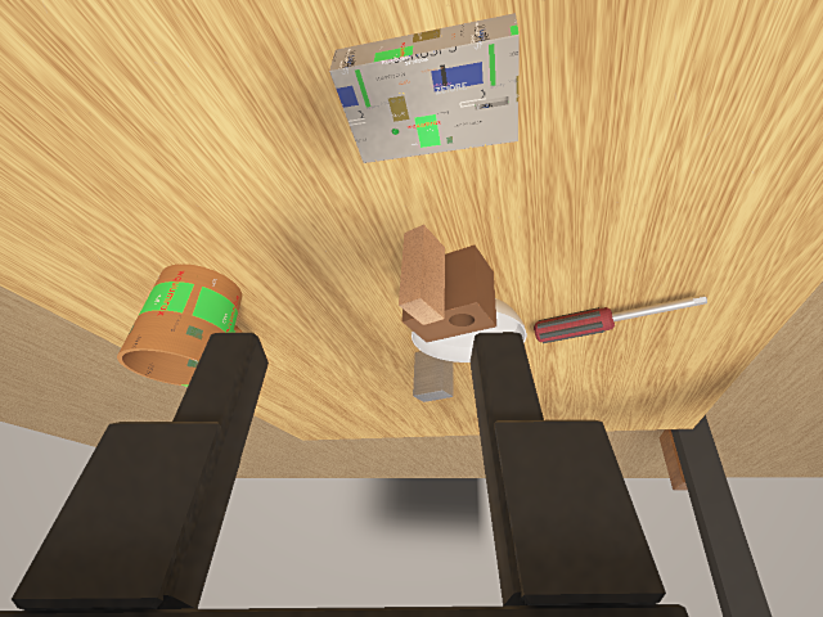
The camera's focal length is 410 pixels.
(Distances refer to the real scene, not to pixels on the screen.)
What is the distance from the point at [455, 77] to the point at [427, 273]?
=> roughly 13.7 cm
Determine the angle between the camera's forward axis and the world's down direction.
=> roughly 58 degrees
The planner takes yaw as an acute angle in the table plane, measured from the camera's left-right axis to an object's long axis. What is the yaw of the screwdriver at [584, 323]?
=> roughly 30 degrees
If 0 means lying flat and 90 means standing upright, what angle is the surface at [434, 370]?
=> roughly 90 degrees
